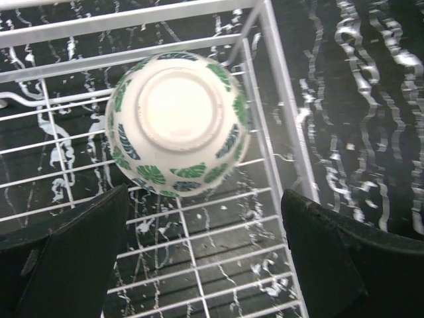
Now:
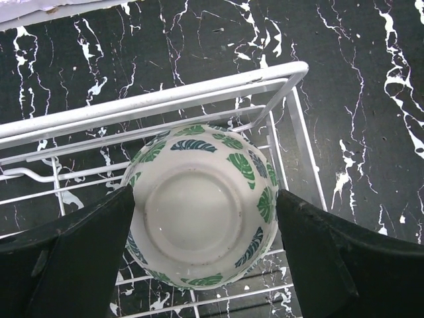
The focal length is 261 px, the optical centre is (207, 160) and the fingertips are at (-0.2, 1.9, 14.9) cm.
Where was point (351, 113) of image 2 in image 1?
[311, 56]
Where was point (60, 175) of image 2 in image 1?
[46, 100]
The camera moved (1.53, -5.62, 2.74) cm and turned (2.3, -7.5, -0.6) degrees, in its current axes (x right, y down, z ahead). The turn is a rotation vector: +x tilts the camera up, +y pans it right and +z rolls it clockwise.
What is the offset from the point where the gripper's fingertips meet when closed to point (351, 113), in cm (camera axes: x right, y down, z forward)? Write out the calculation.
Match in image 1: (311, 56)
Lens distortion: small
Without the rotation = (311, 56) rotated by (-2.3, 7.5, 0.6) degrees = (352, 63)
Shift in y = 63 - 113 = -50 px
Pixels from centre = 63 - 160 = -97 px
Depth = (focal length · move down - pixels from centre · move ahead) / shift = (261 · (-5.62) - (-97) · 2.74) / (-50) = (-1466.82 - (-265.78)) / (-50) = -1201.04 / (-50) = 24.0 cm
Right of the camera ≈ 13.4 cm
Down from the camera ≈ -4.4 cm
From the fingertips = (right, down, depth) - fingertips = (13.4, -4.4, 24.0) - (-0.2, 1.9, 14.9) = (13.6, -6.3, 9.1) cm
If I closed now, would that point be between the fingertips? no
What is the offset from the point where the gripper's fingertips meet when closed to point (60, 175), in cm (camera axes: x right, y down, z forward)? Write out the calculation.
Match in image 1: (46, 100)
Lens distortion: small
Without the rotation = (46, 100) rotated by (-2.3, 7.5, 0.6) degrees = (91, 113)
Shift in y = 113 - 175 = -62 px
Pixels from centre = 113 - 160 = -47 px
Depth = (focal length · move down - pixels from centre · move ahead) / shift = (261 · (-5.62) - (-47) · 2.74) / (-62) = (-1466.82 - (-128.78)) / (-62) = -1338.04 / (-62) = 21.6 cm
Right of the camera = (x - centre x) · depth / focal length = (60 - 207) · 21.6 / 261 = -12.2 cm
Down from the camera = (y - centre y) · depth / focal length = (175 - 160) · 21.6 / 261 = 1.2 cm
From the fingertips = (right, down, depth) - fingertips = (-12.2, 1.2, 21.6) - (-0.2, 1.9, 14.9) = (-12.0, -0.7, 6.7) cm
If I closed now, would that point be between the fingertips? no
